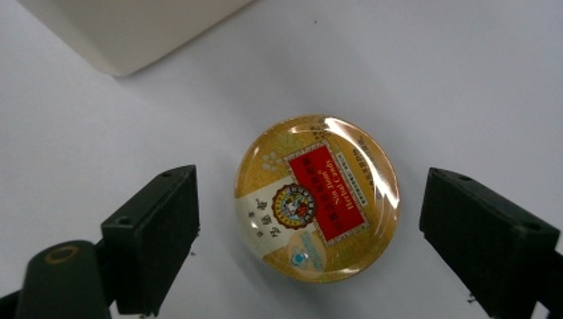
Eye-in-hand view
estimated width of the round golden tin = 6.9 centimetres
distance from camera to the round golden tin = 12.2 centimetres
